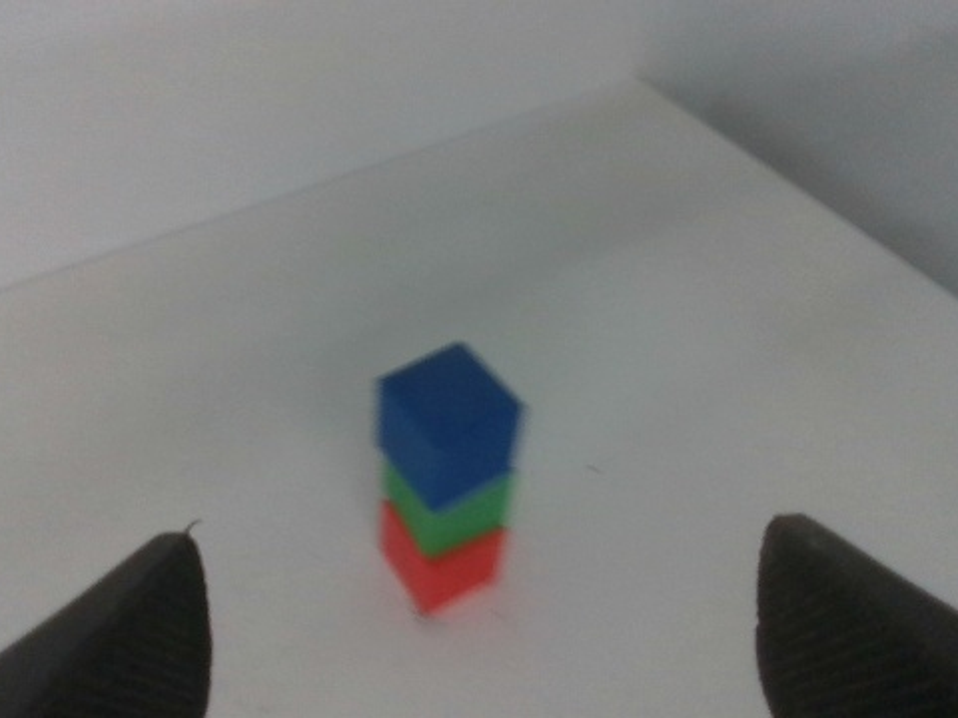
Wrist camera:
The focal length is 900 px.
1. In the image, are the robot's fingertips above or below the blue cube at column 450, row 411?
below
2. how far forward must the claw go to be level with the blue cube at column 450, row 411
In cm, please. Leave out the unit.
26.5
